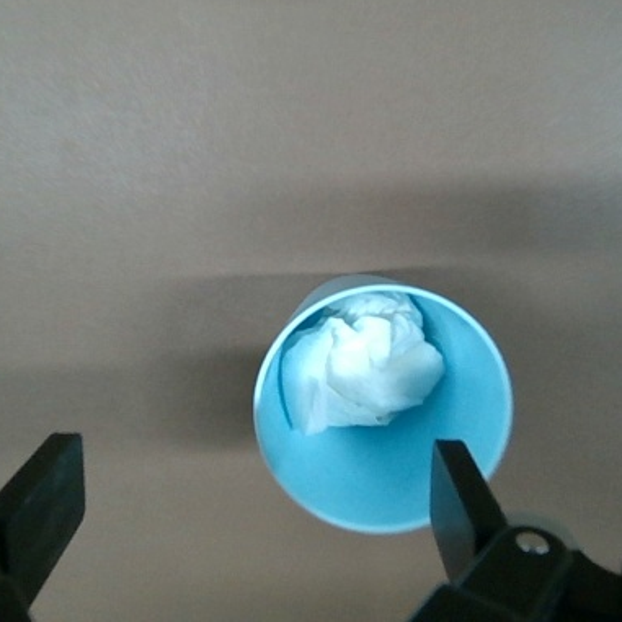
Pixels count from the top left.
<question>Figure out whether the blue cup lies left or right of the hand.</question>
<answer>right</answer>
